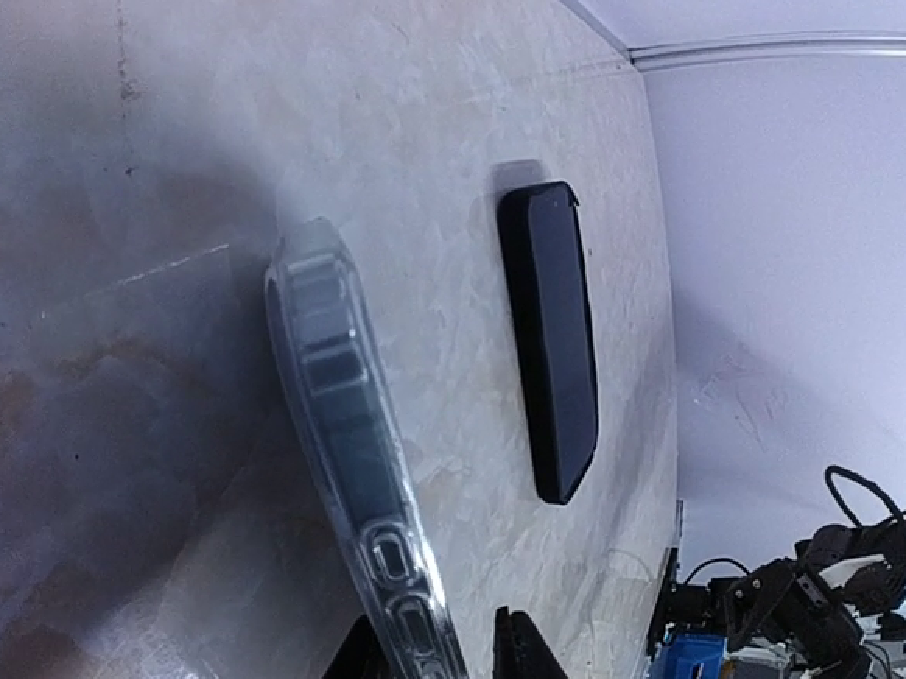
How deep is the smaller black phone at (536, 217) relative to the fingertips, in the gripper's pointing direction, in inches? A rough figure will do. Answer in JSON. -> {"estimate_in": 7}
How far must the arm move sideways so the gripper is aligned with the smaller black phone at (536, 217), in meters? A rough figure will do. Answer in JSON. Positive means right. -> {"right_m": 0.04}
